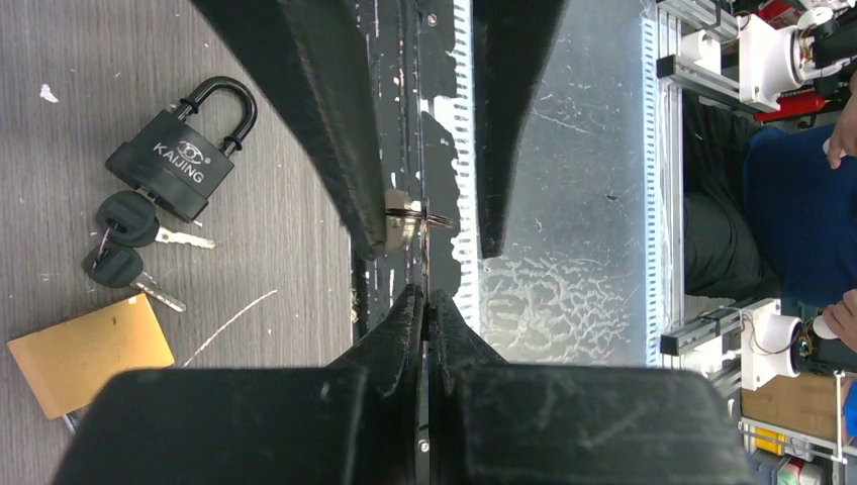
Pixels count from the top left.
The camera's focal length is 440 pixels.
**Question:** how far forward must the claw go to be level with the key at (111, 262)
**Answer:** Estimated 79 mm.

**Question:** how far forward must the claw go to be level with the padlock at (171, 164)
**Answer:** Estimated 125 mm.

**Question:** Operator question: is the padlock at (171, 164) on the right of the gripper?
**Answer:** no

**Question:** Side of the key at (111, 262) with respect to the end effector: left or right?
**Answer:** I'd say left.

